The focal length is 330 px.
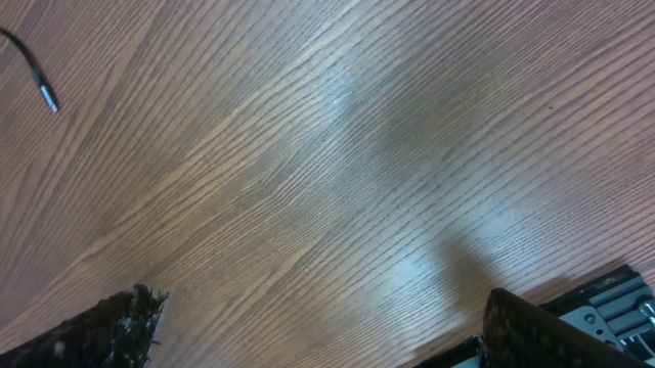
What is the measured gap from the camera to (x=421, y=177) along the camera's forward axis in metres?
0.333

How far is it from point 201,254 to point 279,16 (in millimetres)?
280

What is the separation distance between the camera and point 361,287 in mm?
382

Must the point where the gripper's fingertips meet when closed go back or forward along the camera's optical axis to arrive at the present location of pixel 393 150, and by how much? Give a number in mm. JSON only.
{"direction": "forward", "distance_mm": 235}

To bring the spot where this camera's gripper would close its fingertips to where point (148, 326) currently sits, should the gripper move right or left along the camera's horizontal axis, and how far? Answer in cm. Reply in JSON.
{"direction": "left", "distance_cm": 4.8}

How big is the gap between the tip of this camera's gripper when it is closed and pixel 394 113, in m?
0.255

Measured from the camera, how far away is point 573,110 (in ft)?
0.968

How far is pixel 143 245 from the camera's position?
41.0 centimetres

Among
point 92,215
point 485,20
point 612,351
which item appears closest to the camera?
point 612,351

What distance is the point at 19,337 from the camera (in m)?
0.495

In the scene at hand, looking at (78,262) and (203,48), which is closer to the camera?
(203,48)

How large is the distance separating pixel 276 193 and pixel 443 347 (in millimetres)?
253

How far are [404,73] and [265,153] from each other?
0.160 metres

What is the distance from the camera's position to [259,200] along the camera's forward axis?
0.368 metres

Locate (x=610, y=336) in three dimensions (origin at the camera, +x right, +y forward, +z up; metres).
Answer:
(0.281, 0.323, -0.152)

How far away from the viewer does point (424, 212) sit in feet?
1.130

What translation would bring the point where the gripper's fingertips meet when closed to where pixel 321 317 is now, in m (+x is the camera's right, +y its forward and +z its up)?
(-0.003, 0.309, -0.130)

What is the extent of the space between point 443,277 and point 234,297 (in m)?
0.251

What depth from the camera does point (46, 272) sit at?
1.469 ft

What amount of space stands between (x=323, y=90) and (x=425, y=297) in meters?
0.254

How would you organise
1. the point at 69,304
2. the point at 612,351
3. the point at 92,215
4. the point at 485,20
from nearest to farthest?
the point at 612,351 < the point at 485,20 < the point at 92,215 < the point at 69,304

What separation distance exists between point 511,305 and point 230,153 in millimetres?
316

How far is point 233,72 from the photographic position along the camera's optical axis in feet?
1.082

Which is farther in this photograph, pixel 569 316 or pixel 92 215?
pixel 92 215

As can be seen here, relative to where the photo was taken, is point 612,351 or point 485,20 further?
point 485,20

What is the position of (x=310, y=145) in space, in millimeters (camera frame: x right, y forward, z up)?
(-14, 341, 38)

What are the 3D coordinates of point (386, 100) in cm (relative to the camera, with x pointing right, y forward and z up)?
(5.9, 31.7, 7.8)
